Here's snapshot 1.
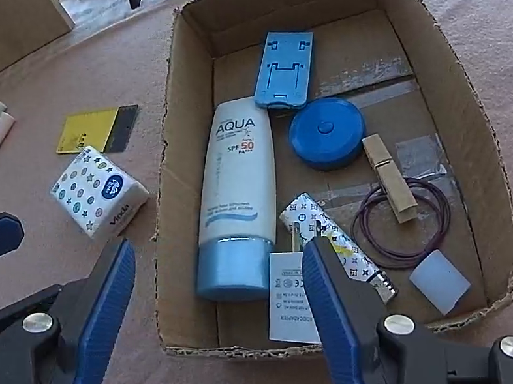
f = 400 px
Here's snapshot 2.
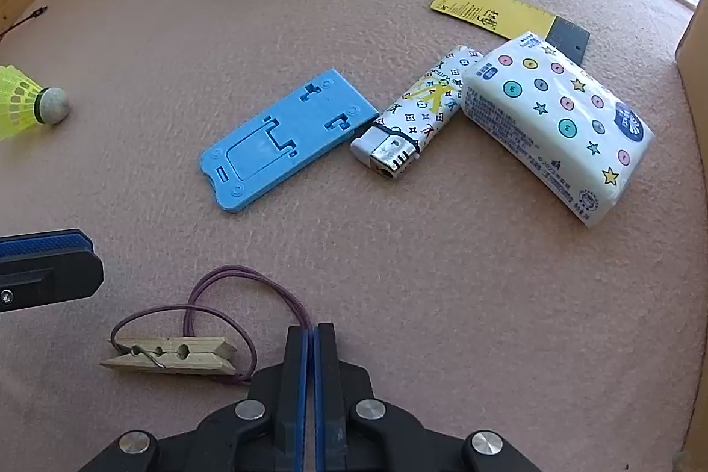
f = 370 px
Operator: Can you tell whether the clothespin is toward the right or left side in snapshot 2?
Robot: left
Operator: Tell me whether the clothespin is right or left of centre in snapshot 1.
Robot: right
